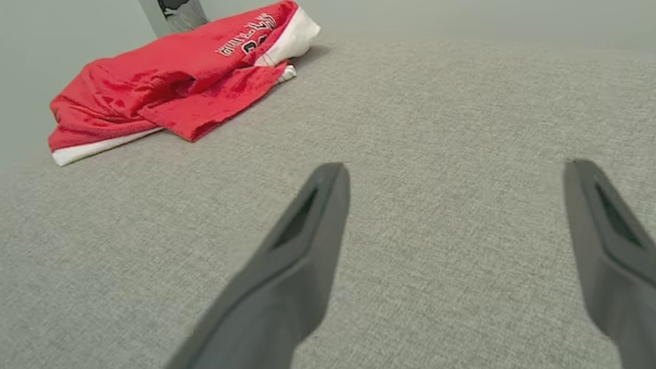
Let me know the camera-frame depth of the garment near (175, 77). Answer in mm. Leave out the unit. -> 463
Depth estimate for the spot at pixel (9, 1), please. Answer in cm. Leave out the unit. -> 83.9
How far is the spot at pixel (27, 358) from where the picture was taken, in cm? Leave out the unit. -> 30.5
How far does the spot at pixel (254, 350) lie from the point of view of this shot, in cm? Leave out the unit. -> 7.3
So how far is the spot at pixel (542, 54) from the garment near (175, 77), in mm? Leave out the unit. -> 301
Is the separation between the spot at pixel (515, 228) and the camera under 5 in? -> nope
